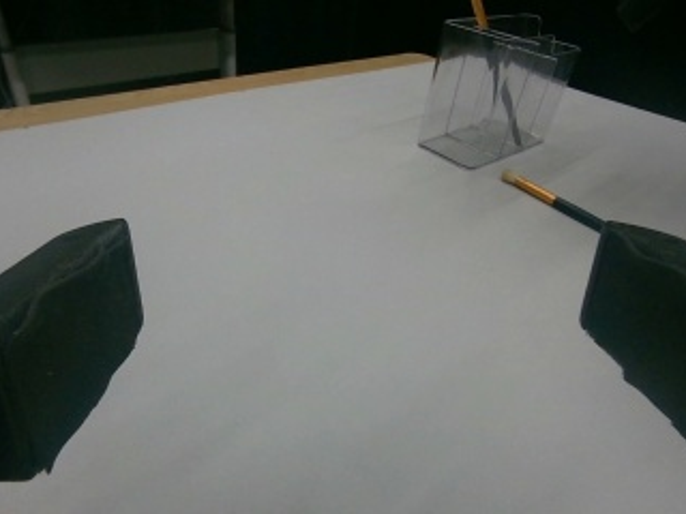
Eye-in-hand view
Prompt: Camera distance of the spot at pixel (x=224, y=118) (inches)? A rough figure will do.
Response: 16 inches

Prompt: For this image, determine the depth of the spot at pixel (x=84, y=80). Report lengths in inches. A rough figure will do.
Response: 60 inches

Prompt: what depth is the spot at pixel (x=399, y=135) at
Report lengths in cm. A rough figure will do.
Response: 43 centimetres

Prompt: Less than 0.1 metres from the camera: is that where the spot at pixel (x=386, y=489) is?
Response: no

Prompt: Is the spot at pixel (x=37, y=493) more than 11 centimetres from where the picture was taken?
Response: yes

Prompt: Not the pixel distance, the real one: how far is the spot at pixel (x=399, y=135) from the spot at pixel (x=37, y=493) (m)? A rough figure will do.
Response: 0.37 metres

